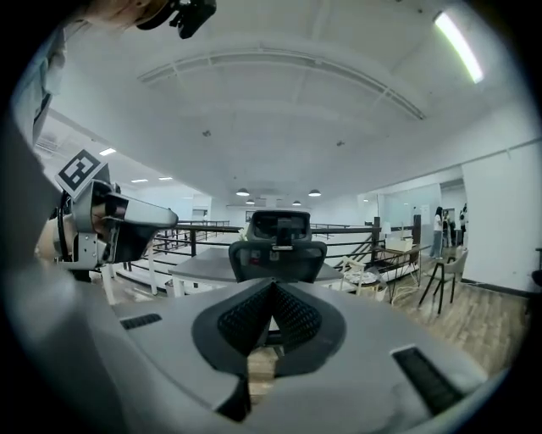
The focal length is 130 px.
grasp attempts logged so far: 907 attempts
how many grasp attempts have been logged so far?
907 attempts

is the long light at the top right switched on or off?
it's switched on and glowing bright white.

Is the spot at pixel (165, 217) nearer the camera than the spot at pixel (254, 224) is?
yes

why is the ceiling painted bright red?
the ceiling isn't red, it's white.

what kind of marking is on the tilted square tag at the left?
it has a black and white blocky pattern, like a fiducial marker.

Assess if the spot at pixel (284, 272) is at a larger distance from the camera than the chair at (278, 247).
yes

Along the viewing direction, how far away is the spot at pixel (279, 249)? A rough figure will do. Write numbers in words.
fifty-six centimetres

